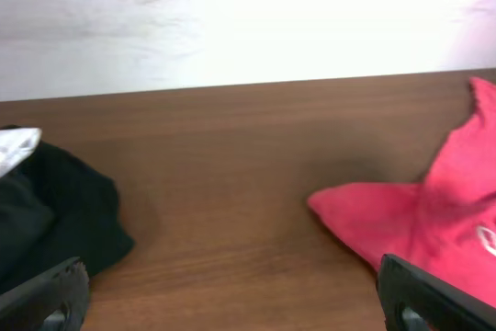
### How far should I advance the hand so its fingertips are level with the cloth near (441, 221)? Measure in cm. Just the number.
24.7

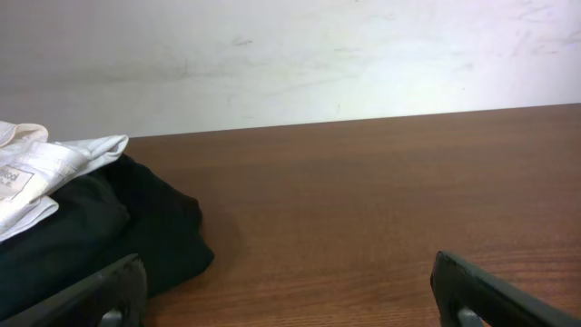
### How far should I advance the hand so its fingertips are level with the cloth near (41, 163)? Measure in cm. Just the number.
13.8

